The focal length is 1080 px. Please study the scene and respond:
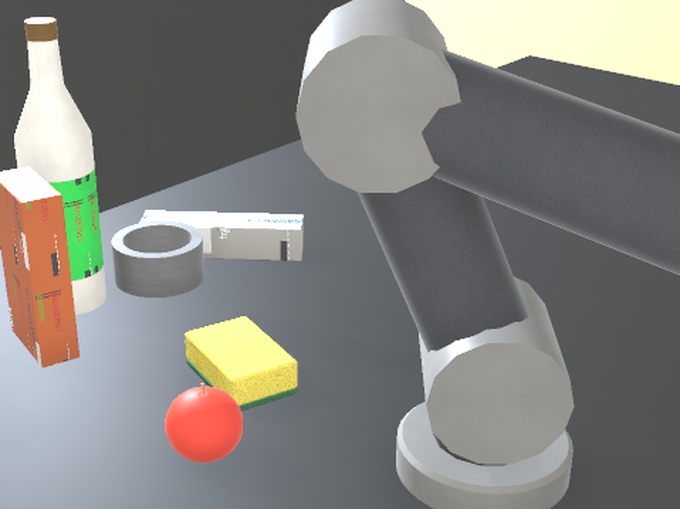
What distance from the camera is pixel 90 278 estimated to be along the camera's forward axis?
111.8 cm

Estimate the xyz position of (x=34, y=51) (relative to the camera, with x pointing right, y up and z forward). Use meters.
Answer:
(-0.292, 0.194, 1.027)

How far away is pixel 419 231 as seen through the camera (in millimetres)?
756

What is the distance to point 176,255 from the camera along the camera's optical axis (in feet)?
3.769

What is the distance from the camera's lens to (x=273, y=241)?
1.241 m

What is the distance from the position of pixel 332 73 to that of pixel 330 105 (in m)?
0.022

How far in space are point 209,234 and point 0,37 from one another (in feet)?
1.778

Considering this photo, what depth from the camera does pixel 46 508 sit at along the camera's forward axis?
2.742ft

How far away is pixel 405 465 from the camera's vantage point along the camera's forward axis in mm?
856

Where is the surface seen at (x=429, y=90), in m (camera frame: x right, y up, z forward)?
(0.057, 0.105, 0.693)

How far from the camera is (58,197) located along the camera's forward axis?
0.971 metres

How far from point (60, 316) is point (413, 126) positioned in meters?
0.465

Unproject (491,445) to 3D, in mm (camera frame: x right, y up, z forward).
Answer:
(114, -144, 810)

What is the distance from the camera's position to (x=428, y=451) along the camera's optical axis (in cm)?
85.4

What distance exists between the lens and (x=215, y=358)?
0.980 metres
